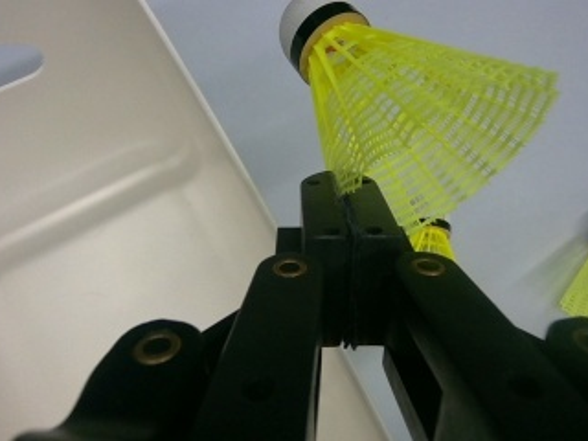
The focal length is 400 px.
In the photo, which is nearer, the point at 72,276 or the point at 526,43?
the point at 72,276

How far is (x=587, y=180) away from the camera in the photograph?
30.0 cm

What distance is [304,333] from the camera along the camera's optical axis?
0.062 m

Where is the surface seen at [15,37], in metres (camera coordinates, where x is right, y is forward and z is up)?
(-0.193, 0.281, 0.127)

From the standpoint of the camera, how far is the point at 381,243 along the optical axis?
8.5 cm

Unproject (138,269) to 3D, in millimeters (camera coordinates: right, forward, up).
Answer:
(-99, 259, -31)

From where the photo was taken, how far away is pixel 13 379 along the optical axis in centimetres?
24.3

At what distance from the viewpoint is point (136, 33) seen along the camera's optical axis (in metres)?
0.289

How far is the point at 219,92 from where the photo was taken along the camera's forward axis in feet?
0.943

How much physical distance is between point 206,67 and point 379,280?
0.251 meters

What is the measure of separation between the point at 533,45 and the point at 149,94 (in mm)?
302

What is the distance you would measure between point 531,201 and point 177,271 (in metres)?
0.262

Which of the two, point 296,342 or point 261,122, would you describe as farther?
point 261,122

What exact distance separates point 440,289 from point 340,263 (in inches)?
0.91

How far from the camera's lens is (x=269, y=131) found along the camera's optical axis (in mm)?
286

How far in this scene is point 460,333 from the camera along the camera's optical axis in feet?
0.199

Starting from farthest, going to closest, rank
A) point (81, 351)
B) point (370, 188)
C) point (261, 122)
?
point (261, 122) → point (81, 351) → point (370, 188)
